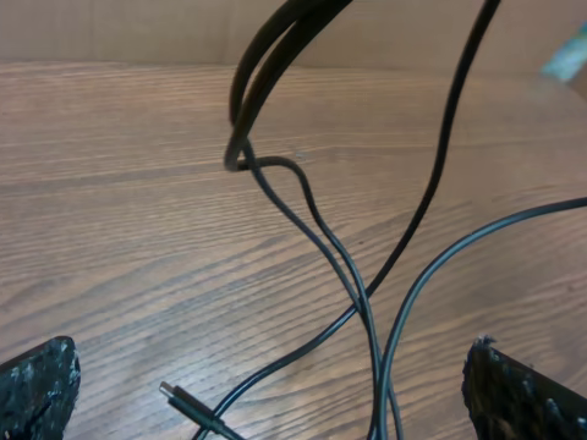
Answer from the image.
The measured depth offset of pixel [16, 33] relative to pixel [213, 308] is 0.070m.
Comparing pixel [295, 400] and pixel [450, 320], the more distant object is pixel [450, 320].
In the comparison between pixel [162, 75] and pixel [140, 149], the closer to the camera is pixel [140, 149].
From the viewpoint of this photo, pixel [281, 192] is 0.392m away.
